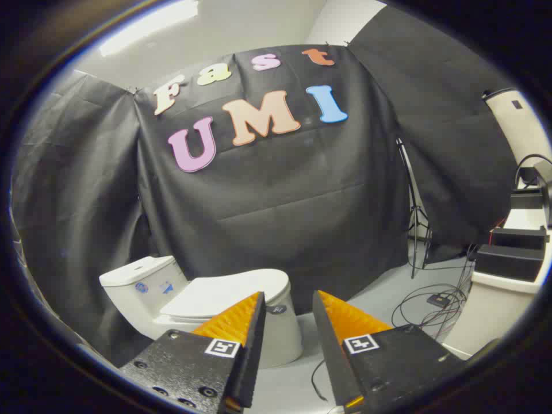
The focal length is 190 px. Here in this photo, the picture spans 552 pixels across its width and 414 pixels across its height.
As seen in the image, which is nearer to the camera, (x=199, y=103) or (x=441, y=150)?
(x=441, y=150)

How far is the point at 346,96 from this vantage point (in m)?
0.831

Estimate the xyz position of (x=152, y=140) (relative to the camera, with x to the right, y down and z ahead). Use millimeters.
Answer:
(-833, -511, 946)

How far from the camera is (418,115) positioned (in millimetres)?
673

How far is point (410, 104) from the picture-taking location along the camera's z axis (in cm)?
67.8

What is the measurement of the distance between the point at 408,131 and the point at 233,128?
99.2 centimetres

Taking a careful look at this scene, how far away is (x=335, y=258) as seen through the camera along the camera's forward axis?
868mm

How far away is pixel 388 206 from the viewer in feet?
2.885

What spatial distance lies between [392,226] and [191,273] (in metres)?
1.211

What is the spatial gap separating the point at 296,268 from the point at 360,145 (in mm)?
796

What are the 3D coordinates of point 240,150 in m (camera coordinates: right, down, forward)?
(-0.187, -0.330, 0.893)

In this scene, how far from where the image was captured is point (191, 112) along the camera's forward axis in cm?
89.8

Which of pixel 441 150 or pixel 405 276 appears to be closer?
pixel 441 150

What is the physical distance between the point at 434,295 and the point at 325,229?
695 mm

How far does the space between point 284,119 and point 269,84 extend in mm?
317

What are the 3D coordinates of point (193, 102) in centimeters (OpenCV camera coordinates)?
(-53.5, -75.3, 89.1)

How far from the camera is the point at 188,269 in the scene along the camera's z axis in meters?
0.942

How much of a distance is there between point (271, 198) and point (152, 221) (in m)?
0.681

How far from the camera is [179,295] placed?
0.549 meters

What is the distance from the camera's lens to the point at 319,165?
86.3 cm
